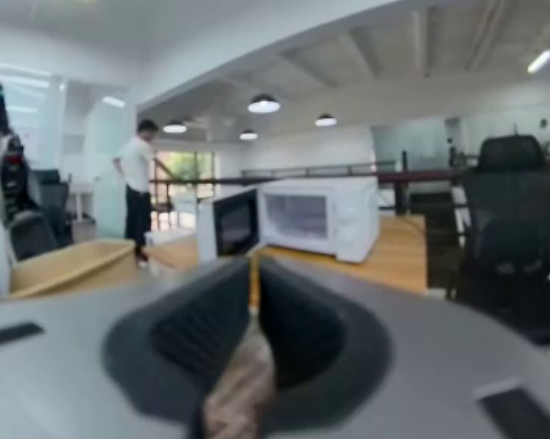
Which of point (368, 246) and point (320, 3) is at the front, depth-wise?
Point (368, 246).

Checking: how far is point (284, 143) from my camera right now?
Roughly 6.44 meters.

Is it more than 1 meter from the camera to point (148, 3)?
Yes.

